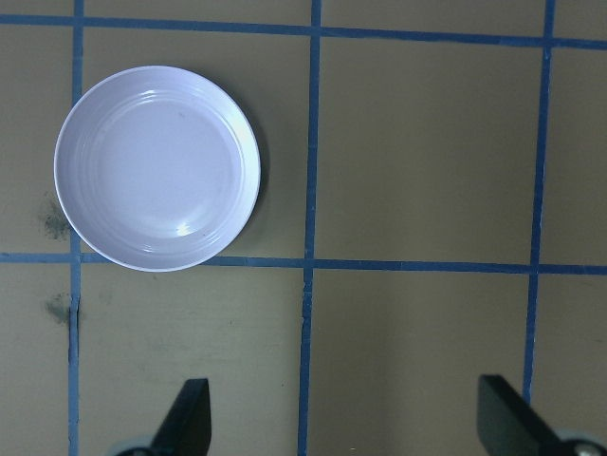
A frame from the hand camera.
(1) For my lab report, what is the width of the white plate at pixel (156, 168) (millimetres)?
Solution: ~199 millimetres
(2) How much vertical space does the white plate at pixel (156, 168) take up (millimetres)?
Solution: ~23 millimetres
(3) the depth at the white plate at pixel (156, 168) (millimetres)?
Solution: ~450 millimetres
